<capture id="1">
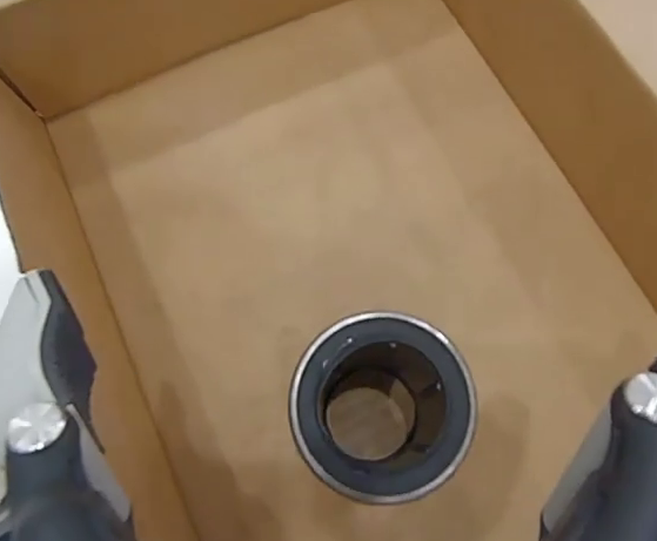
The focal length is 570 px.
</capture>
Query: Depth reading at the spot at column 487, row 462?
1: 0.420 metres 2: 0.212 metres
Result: 2: 0.212 metres
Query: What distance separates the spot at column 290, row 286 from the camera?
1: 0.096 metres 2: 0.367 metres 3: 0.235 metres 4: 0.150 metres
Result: 3: 0.235 metres
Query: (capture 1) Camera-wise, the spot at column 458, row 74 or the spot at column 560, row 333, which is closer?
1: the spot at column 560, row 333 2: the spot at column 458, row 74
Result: 1: the spot at column 560, row 333
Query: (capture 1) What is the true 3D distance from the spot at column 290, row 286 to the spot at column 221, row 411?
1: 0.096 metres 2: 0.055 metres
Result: 2: 0.055 metres
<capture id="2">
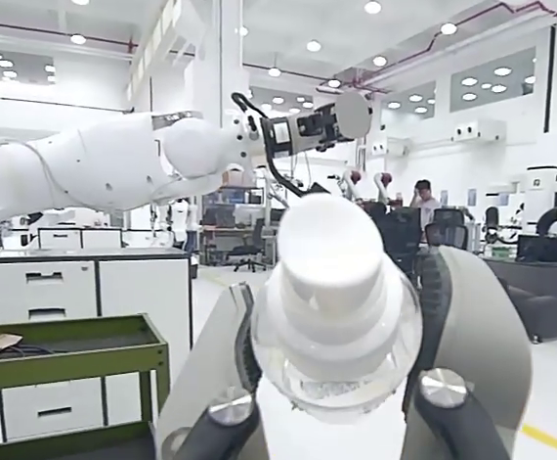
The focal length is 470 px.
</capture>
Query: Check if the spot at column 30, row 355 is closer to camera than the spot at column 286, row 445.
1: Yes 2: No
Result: 1: Yes
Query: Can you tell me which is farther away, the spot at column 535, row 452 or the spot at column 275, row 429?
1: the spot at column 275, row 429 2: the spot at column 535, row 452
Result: 1: the spot at column 275, row 429
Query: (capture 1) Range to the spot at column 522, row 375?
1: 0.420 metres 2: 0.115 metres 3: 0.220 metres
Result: 3: 0.220 metres
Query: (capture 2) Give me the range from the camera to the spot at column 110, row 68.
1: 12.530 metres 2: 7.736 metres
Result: 2: 7.736 metres
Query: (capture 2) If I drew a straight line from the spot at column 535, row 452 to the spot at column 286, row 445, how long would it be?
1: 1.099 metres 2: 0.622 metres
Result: 1: 1.099 metres
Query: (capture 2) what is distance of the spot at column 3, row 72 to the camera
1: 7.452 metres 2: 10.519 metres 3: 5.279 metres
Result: 1: 7.452 metres
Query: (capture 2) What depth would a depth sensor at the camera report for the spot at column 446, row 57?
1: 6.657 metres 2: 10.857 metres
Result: 1: 6.657 metres
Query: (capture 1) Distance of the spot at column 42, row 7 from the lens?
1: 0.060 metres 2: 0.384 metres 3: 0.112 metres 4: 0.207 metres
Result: 4: 0.207 metres
